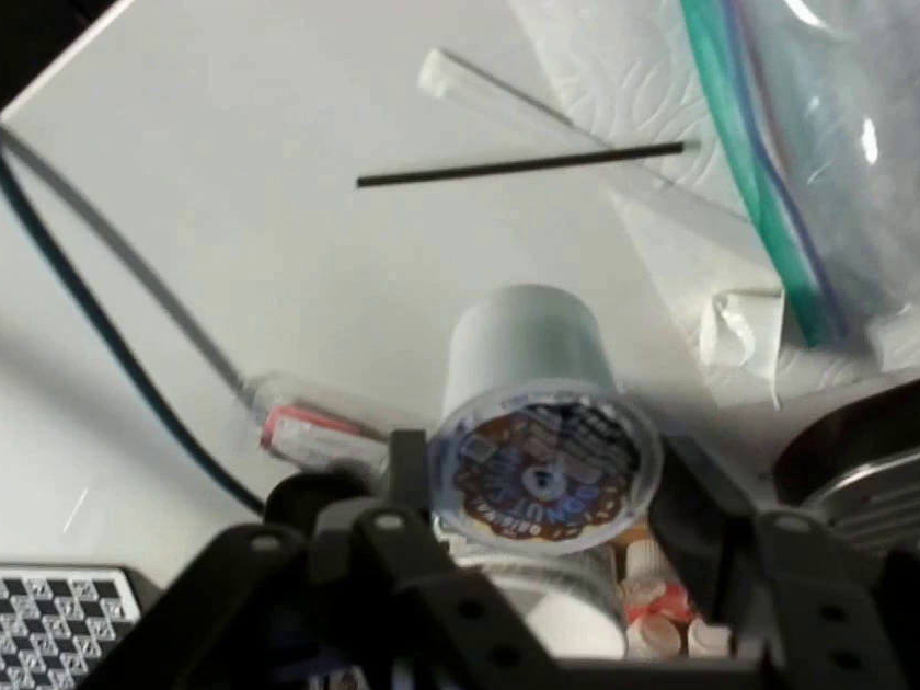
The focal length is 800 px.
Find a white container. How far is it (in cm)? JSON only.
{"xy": [545, 447], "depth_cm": 16.0}
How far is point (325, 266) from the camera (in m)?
0.350
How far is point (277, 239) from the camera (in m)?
0.343
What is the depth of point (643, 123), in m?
0.277
